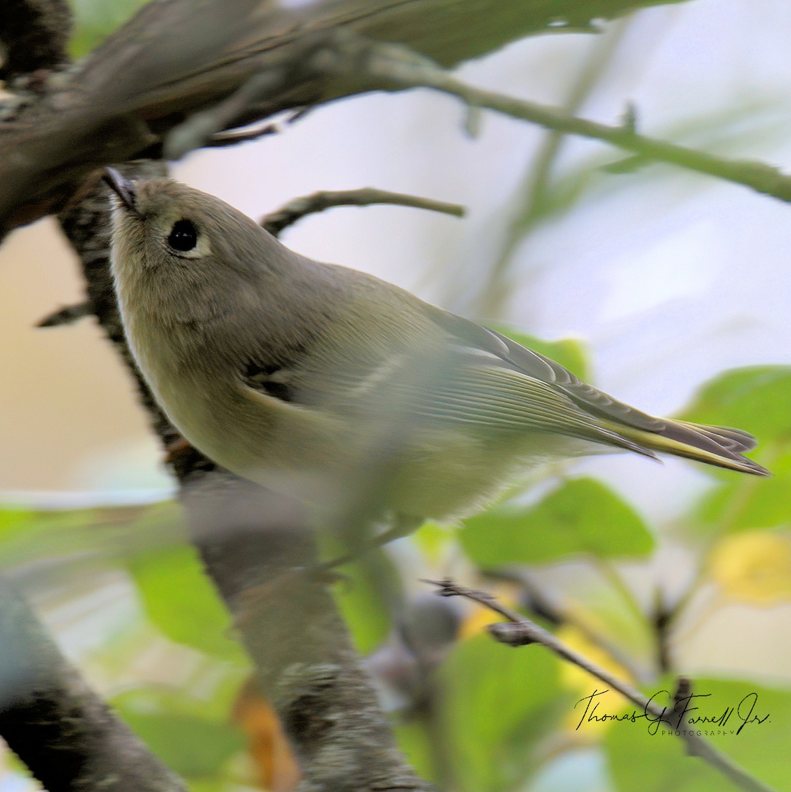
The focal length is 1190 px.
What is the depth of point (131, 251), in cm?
17.2
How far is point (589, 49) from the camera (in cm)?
12.6
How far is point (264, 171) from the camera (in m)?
0.161
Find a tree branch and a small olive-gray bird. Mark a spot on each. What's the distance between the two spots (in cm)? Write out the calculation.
Tree branch: at (349, 199), depth ≈ 15.7 cm
Small olive-gray bird: at (348, 368), depth ≈ 17.4 cm
Gap across the image ≈ 2.2 cm
Depth gap = 17.4 − 15.7 = 1.7 cm
Straight-line distance = √(gap across the image² + depth gap²) = √(2.2² + 1.7²) = 2.8 cm
